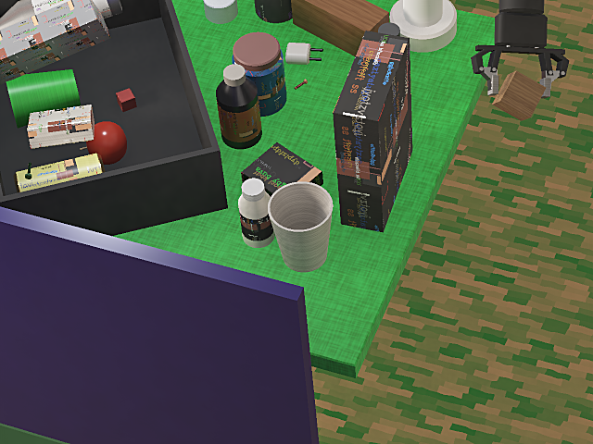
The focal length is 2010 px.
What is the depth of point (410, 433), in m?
3.326
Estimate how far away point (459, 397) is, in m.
3.366
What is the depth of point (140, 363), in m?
2.417
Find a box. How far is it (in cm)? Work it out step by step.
Location: (373, 130)
Edge pixels: (372, 31), (372, 229)
Size in the image = 229 - 31 = 198 px
Real size: about 26.9 cm
Depth = focal length * real size / size in the image = 2010 * 26.9 / 198 = 273.1 cm
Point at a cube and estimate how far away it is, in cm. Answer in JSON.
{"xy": [126, 100], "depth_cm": 286.0}
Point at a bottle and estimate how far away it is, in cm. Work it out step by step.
Location: (255, 215)
Edge pixels: (240, 215), (267, 211)
Size in the image = sqrt((267 - 240)^2 + (215 - 211)^2) = 27 px
Real size: about 3.6 cm
Depth = focal length * real size / size in the image = 2010 * 3.6 / 27 = 268.0 cm
